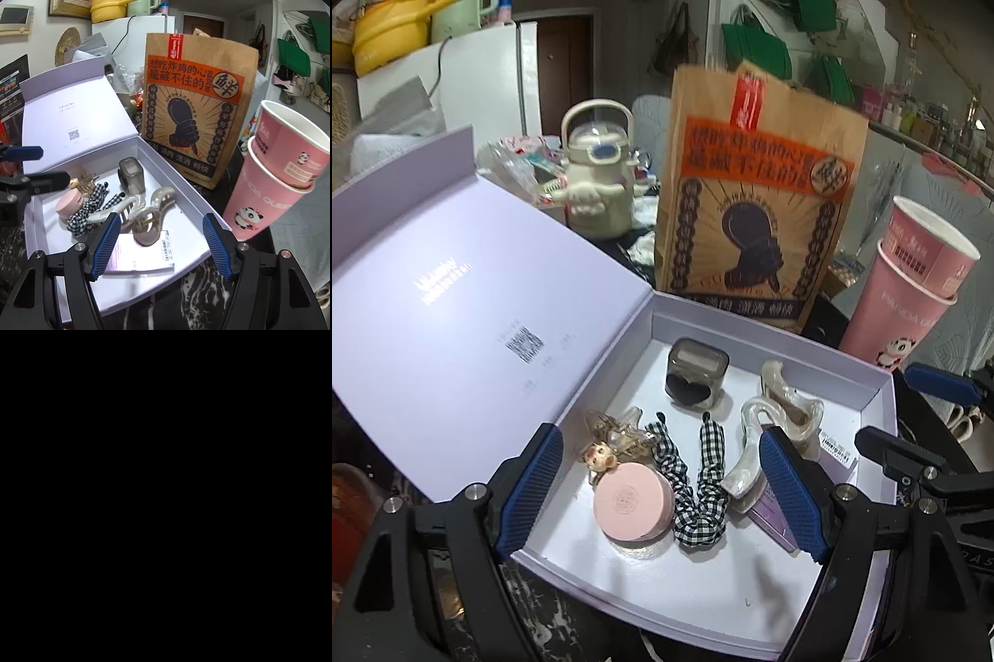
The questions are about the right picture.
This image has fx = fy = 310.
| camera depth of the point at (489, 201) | 231 mm |
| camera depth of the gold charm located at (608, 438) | 195 mm |
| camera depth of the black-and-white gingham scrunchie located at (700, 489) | 182 mm |
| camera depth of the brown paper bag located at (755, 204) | 217 mm |
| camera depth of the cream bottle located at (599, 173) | 344 mm |
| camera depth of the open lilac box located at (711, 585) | 148 mm |
